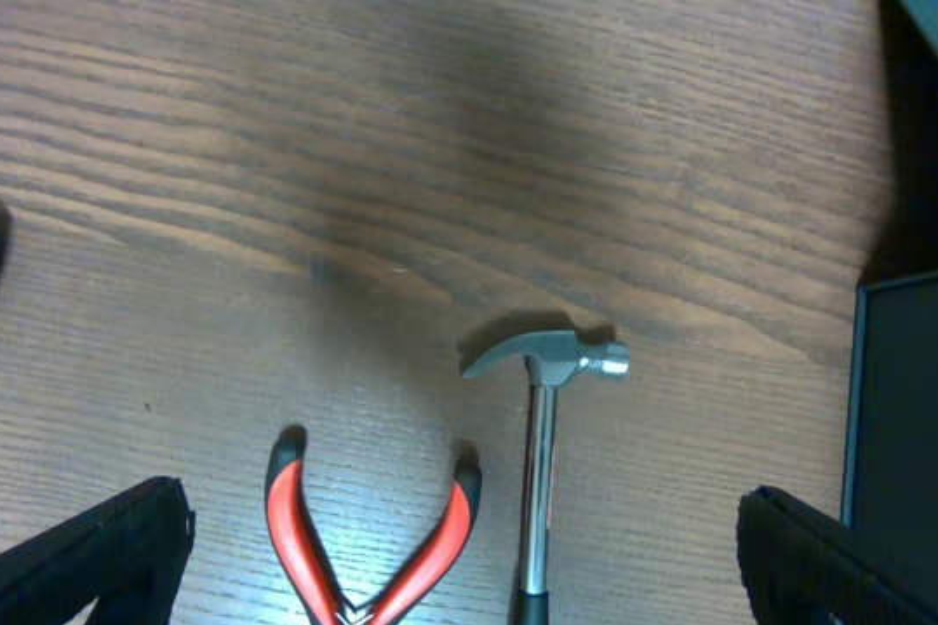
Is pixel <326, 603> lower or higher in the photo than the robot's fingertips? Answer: lower
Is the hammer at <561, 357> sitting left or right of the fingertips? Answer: right
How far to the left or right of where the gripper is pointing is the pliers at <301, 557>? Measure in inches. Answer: 2.4 in left
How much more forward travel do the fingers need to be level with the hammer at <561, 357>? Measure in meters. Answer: 0.127 m
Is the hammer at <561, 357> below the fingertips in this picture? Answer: no
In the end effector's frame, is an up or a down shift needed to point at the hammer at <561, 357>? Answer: down
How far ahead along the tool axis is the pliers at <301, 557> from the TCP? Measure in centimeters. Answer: 7.7 cm
